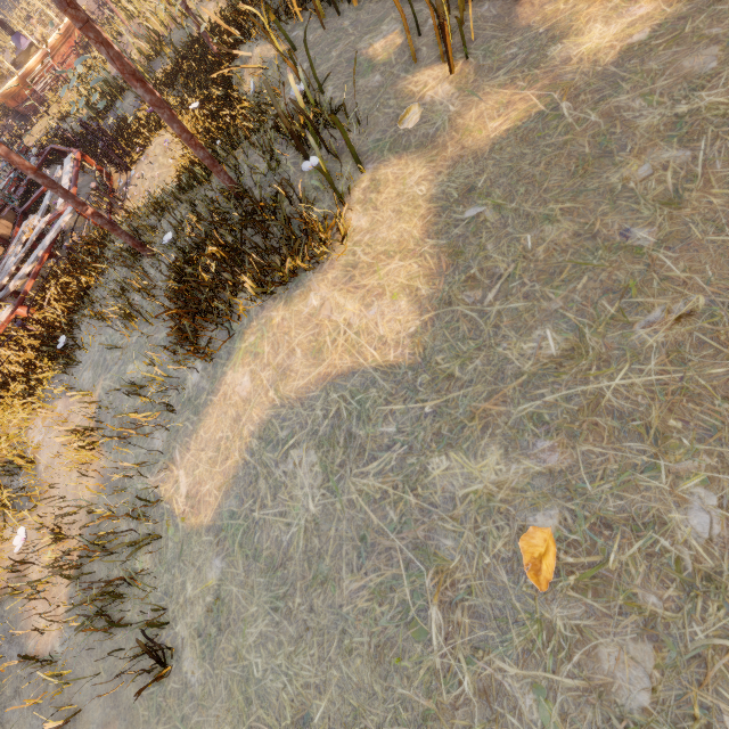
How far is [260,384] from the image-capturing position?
4219 mm

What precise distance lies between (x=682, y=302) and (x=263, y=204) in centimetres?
486

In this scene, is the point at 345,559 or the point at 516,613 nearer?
the point at 516,613

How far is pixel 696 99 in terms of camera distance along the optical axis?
324cm

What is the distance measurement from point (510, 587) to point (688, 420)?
1.58 metres

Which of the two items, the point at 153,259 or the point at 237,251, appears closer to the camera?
the point at 237,251

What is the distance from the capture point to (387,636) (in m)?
2.68

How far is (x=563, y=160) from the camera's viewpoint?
3611mm

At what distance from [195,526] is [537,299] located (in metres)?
4.18

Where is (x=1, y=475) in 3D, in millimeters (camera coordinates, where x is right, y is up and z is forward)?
(-6046, -1851, 6074)

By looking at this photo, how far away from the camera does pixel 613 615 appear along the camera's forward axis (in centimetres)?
215

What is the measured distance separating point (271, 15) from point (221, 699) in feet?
32.6

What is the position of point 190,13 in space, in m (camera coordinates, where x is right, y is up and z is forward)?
(-4.56, 9.23, 9.57)

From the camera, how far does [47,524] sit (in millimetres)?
5664

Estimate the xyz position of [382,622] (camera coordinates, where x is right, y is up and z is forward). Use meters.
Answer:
(0.13, -1.93, 2.73)

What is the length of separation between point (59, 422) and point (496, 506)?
23.2 ft

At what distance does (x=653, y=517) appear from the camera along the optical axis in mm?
2244

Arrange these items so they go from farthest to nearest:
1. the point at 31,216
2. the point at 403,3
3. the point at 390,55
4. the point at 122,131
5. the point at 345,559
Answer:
the point at 122,131
the point at 31,216
the point at 403,3
the point at 390,55
the point at 345,559

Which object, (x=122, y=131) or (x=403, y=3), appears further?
(x=122, y=131)

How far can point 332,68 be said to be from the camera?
6.28 m

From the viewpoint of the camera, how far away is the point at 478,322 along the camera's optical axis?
3307 mm

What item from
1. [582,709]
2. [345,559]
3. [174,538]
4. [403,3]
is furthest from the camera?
[403,3]

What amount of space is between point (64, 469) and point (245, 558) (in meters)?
4.07
